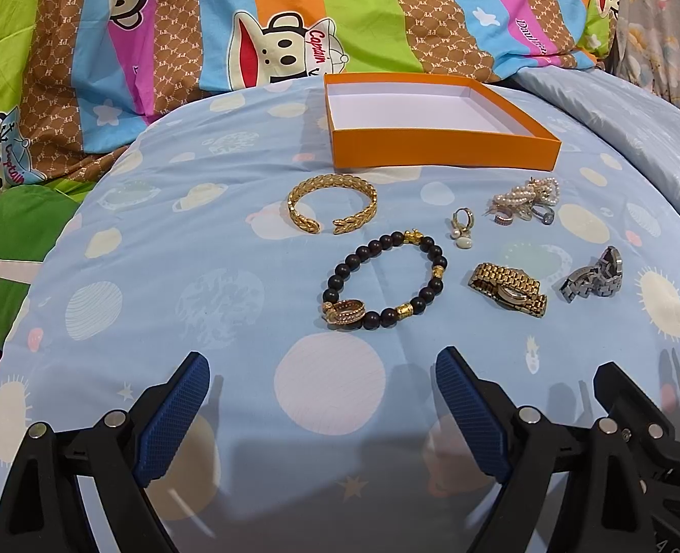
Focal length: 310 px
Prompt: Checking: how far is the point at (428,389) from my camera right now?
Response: 12.2 centimetres

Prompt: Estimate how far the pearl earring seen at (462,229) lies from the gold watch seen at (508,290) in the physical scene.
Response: 5.3 centimetres

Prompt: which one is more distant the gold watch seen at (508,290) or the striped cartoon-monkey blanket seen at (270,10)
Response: The striped cartoon-monkey blanket

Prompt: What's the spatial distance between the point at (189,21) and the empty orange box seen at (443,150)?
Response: 57.6 centimetres

